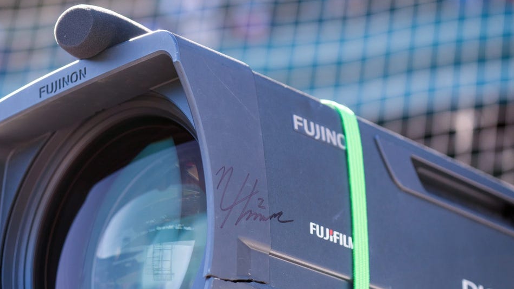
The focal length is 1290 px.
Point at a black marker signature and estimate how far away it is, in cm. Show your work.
Position in the image: (243, 199)
Opposite edges: (215, 175), (289, 222)
Size in pixels = sqrt((289 - 215)^2 + (222 - 175)^2) = 88 px
True size: about 6.0 cm
Depth = focal length * true size / size in pixels = 1290 * 6.0 / 88 = 88.0 cm
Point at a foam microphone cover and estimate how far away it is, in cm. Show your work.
Position in the image: (93, 29)
Opposite edges: (55, 32), (145, 27)
Size in pixels = sqrt((145 - 55)^2 + (32 - 27)^2) = 90 px
True size: about 6.6 cm
Depth = focal length * true size / size in pixels = 1290 * 6.6 / 90 = 94.6 cm
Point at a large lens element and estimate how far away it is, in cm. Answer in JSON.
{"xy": [122, 245], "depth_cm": 101.8}
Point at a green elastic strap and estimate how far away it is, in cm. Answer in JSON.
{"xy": [357, 241], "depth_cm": 97.5}
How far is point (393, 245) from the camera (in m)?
0.999
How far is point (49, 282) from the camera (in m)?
1.048
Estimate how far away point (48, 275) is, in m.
1.048
